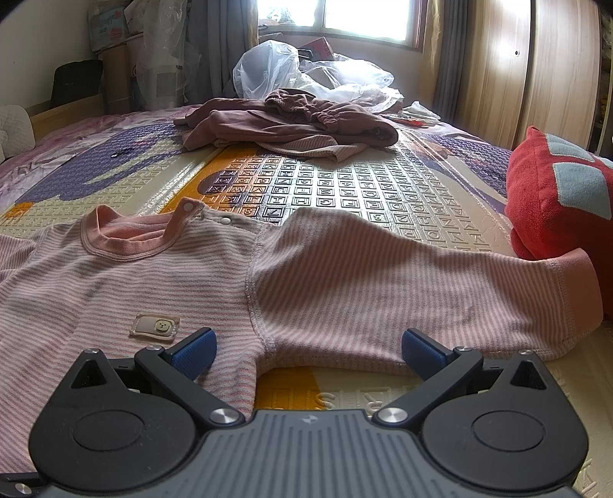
<question>Which is nearer to us in this shot, the shirt seen at (127,276) or the surface at (116,206)?</question>
<answer>the shirt seen at (127,276)</answer>
<question>At what distance from the camera does the surface at (227,362) appear?</question>
<answer>around 13.3cm</answer>
<question>What depth does the camera see the surface at (261,263) at?</question>
<answer>around 19.6cm</answer>
<question>Looking at this photo, what's the depth of the surface at (198,52)?</question>
<answer>around 121.7cm</answer>
